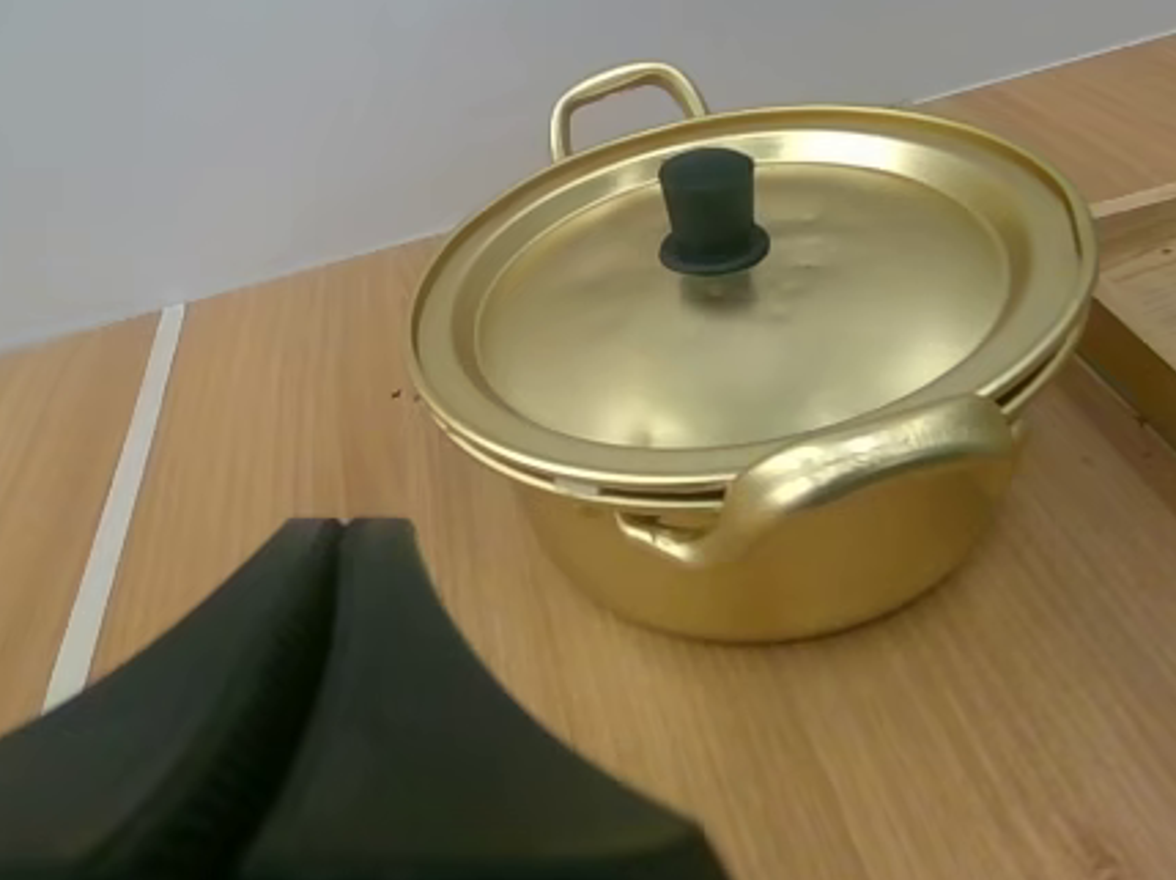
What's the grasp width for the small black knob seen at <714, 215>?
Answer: Approx. 2.1 centimetres
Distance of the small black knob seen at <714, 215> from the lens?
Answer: Approx. 25.8 centimetres
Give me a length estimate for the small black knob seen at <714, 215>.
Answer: Approx. 3.2 centimetres
